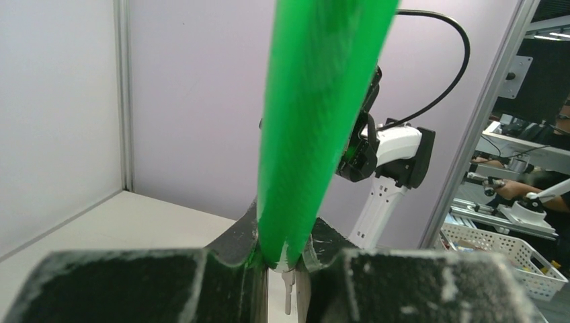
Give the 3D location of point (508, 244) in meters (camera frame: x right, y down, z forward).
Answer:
(0.730, 0.269, 0.941)

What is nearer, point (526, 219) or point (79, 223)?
point (79, 223)

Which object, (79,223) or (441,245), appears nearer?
(79,223)

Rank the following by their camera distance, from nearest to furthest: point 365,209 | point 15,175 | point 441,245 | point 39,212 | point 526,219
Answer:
1. point 365,209
2. point 15,175
3. point 39,212
4. point 441,245
5. point 526,219

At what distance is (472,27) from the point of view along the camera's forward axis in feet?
2.300

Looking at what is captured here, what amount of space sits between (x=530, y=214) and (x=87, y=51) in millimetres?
1630

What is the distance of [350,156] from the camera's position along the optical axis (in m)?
0.355

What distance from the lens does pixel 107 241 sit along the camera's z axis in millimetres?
753

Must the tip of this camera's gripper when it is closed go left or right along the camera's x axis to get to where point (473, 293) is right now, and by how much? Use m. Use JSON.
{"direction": "right", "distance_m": 0.022}

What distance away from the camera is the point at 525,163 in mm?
859

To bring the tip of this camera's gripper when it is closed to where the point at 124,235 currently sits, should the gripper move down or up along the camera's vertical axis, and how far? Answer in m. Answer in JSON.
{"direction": "down", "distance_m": 0.181}

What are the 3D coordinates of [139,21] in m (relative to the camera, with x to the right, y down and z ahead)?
(-0.431, -0.413, 0.841)

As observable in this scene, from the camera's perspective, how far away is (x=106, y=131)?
89.4 cm

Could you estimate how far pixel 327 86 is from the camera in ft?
0.178

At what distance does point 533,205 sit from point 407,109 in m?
0.838

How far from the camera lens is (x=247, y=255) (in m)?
0.073

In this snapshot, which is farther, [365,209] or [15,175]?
[15,175]

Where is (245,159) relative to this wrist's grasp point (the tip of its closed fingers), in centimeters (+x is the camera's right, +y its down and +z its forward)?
(-12.9, -2.7, 78.1)

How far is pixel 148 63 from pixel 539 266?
134.3 centimetres

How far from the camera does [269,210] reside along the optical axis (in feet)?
0.257

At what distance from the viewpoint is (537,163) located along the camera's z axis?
0.857 m

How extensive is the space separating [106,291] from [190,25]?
3.027 ft

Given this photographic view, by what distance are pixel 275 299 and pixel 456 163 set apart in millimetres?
606

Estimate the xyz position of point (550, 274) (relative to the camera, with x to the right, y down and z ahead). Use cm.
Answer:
(74.1, 31.5, 80.6)

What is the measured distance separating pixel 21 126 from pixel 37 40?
0.195 meters

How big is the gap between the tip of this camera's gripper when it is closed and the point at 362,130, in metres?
0.236

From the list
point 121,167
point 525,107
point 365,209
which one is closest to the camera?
point 365,209
